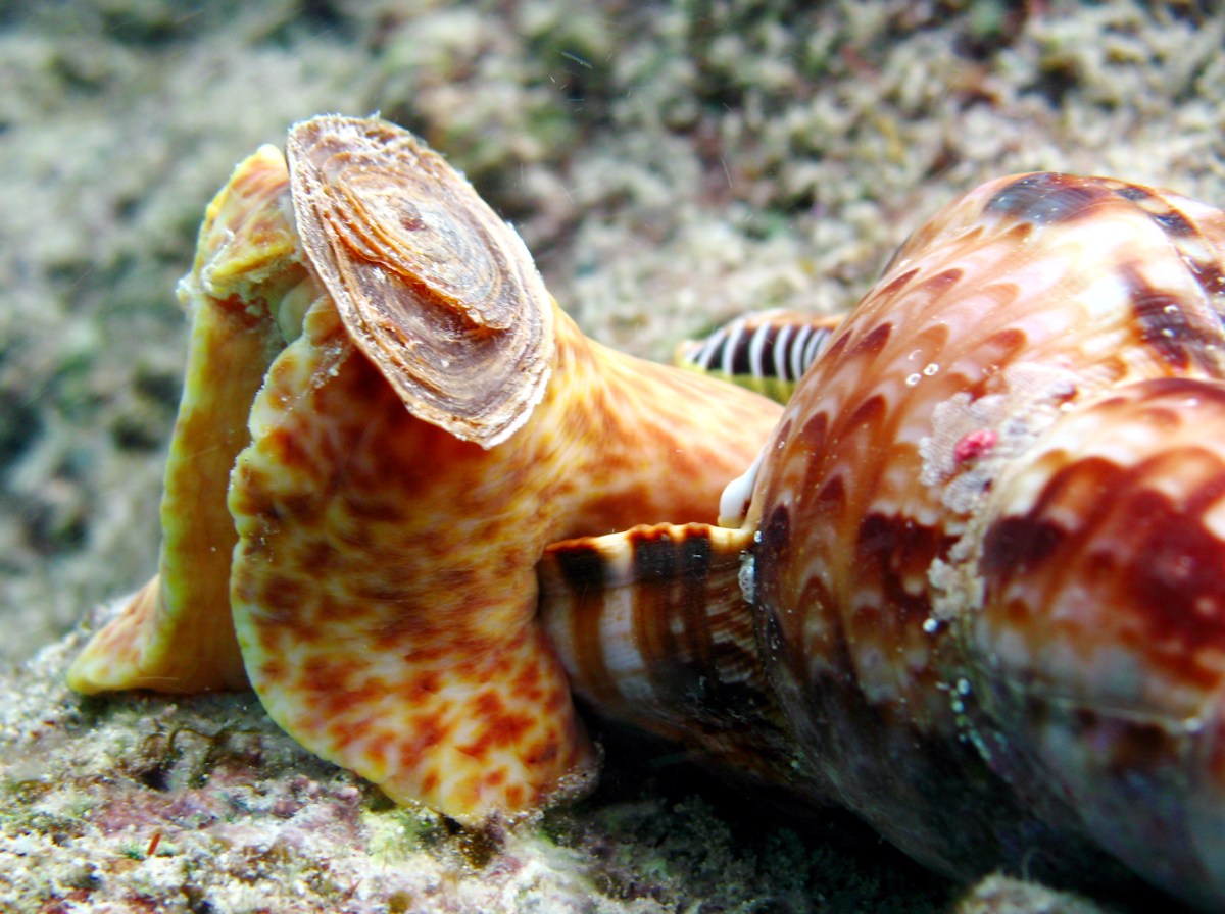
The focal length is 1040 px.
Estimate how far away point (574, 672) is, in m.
0.23
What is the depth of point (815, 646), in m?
0.18
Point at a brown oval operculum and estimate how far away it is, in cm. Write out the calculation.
Pixel: (422, 275)
Edge pixels: (316, 118), (522, 422)
Size in pixels = sqrt((522 - 316)^2 + (422 - 118)^2) = 367 px
Real size: about 7.0 cm
Distance from the camera = focal length * real size / size in pixels = 1040 * 7.0 / 367 = 19.8 cm
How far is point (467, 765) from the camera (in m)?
0.21
